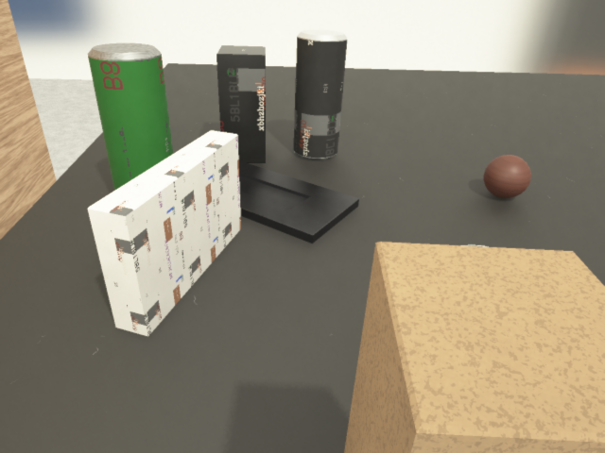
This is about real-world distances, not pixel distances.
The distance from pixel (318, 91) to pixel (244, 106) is 3.1 inches.
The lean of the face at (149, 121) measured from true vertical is 0°.
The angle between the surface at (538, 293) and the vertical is 90°.
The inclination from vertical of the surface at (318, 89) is 0°.
